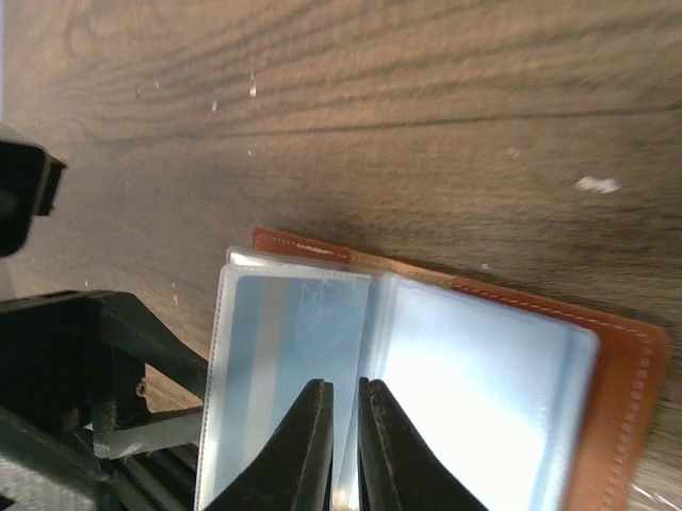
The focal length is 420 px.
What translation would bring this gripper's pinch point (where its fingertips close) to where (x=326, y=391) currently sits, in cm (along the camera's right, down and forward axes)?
(-0.4, -0.6, -0.8)

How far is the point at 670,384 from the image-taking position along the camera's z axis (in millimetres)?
104

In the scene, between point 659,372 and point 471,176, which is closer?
point 659,372

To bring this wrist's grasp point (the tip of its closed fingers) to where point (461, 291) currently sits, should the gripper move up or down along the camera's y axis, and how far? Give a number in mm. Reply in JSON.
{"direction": "up", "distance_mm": 23}

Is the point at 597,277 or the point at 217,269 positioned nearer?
the point at 597,277

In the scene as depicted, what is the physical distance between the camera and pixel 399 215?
0.155 metres

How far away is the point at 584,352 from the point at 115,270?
0.306 m

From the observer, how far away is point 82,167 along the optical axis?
0.347m

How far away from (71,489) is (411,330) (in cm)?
10.1

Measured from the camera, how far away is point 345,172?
17.0 centimetres

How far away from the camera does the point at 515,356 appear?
119mm

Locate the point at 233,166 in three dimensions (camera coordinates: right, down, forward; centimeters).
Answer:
(-5.5, -4.6, 21.6)

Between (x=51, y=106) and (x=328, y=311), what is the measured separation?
401 mm

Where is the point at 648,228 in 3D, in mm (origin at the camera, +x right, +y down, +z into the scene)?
(81, -7, 107)

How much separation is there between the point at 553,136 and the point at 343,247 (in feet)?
0.279

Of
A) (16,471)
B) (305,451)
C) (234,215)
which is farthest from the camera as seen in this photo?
(234,215)

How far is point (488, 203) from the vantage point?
13.3 centimetres

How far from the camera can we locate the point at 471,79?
5.37 inches

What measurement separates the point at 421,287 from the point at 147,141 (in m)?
0.223

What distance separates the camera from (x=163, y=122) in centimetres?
26.1

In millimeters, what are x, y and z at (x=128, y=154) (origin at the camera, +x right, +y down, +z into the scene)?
(-149, -71, 293)

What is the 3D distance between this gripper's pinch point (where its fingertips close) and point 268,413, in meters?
0.047

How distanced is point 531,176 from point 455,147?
0.027 m

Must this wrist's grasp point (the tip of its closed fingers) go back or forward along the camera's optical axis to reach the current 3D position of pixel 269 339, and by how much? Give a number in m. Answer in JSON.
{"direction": "forward", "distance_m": 0.033}

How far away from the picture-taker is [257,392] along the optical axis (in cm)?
12.9

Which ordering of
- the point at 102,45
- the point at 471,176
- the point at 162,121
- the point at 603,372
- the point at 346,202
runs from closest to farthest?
the point at 603,372 → the point at 471,176 → the point at 346,202 → the point at 162,121 → the point at 102,45

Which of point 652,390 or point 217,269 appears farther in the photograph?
point 217,269
